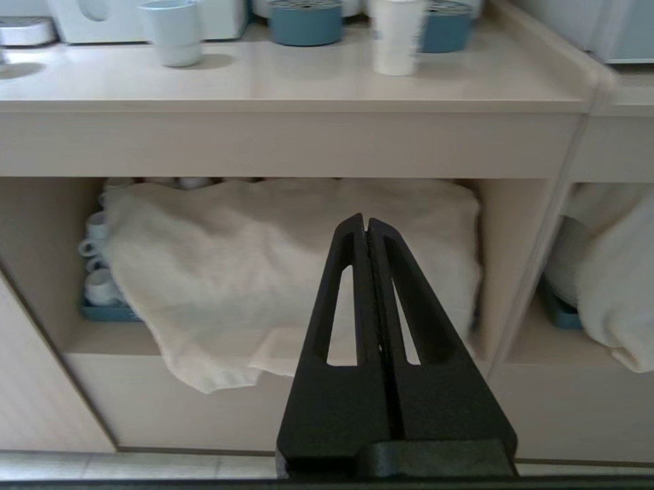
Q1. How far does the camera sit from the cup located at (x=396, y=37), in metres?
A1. 0.537 metres

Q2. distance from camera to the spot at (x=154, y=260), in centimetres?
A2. 81.6 centimetres

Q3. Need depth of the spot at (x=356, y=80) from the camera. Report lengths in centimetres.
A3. 55.6 centimetres

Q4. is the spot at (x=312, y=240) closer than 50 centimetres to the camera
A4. nope

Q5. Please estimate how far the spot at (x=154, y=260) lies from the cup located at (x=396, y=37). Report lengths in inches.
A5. 22.2 inches

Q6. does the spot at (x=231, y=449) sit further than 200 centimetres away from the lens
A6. nope

